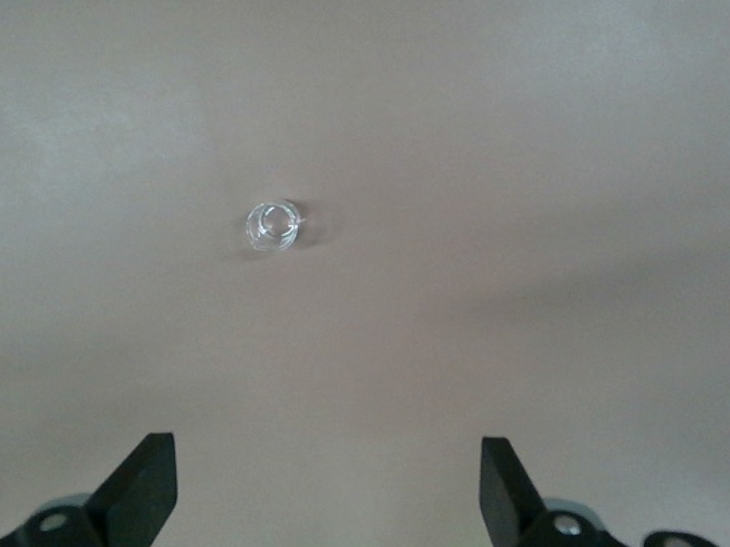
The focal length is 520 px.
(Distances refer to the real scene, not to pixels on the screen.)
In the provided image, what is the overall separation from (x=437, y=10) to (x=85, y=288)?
0.471 meters

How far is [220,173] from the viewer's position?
1.773 feet

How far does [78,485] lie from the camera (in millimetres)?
623

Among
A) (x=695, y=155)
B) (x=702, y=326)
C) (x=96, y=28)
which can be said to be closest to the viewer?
(x=96, y=28)

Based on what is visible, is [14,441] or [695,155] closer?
[695,155]

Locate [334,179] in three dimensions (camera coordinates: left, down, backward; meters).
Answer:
(0.032, -0.098, -0.545)

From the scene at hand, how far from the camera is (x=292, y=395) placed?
0.601 m

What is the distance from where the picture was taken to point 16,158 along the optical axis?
53.2 centimetres

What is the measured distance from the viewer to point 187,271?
0.564 m

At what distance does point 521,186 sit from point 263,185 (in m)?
0.273

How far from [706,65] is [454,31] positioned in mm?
264

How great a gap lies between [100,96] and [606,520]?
0.758 m

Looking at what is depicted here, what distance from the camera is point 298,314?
0.578 metres

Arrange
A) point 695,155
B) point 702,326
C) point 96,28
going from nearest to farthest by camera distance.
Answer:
1. point 96,28
2. point 695,155
3. point 702,326

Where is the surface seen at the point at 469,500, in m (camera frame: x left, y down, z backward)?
(-0.127, 0.276, -0.638)

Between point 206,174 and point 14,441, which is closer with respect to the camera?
point 206,174

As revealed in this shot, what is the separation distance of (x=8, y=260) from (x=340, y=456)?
1.399ft

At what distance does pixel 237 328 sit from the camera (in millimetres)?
581

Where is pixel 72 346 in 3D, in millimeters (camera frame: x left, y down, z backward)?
(327, 82, -582)

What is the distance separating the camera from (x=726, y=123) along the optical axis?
0.538 meters

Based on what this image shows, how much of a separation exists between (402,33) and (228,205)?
0.250 meters

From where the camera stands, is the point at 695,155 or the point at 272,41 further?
the point at 695,155

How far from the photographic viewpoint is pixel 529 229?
56.1 centimetres
